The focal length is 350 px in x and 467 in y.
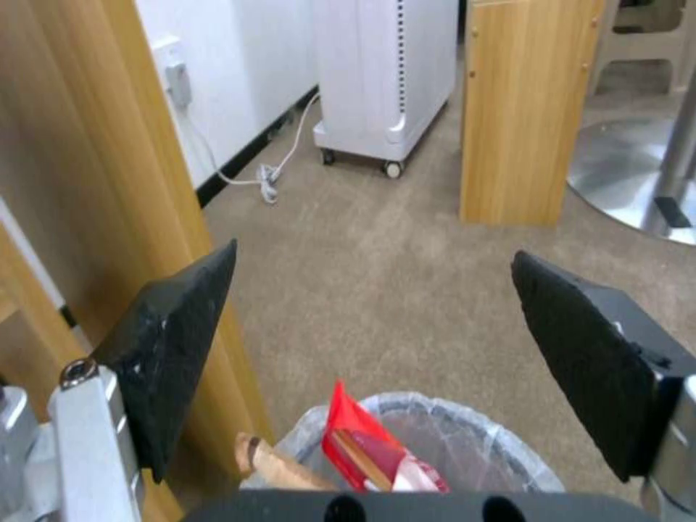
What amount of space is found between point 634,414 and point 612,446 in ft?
0.03

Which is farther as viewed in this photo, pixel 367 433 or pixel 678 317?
pixel 678 317

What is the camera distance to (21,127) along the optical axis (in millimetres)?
385

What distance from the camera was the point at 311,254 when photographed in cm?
94.9

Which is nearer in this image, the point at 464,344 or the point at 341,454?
the point at 341,454

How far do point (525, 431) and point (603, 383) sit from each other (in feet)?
1.89

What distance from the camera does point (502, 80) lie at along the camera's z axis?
0.76 m

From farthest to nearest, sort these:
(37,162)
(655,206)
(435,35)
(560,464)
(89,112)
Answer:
1. (435,35)
2. (655,206)
3. (560,464)
4. (37,162)
5. (89,112)

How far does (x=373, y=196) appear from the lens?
1.09 meters

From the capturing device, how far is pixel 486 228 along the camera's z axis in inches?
36.16

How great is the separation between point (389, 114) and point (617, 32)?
996 mm

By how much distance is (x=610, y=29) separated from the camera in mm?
1300

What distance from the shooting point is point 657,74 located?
54.93 inches

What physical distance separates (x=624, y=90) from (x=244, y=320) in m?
1.52

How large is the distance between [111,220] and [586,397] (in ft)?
1.37

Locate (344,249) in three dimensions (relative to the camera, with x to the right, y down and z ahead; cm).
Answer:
(-0.3, -2.7, 94.8)

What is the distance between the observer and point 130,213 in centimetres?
34.3

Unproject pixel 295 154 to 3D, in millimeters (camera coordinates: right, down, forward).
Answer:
(-194, -315, 1369)

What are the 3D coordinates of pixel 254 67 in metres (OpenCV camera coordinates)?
(-0.349, -0.558, 1.348)

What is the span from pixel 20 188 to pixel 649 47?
71.38 inches

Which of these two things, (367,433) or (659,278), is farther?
(659,278)

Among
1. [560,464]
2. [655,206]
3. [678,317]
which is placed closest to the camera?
[560,464]

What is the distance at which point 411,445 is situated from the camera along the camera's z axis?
1.107ft
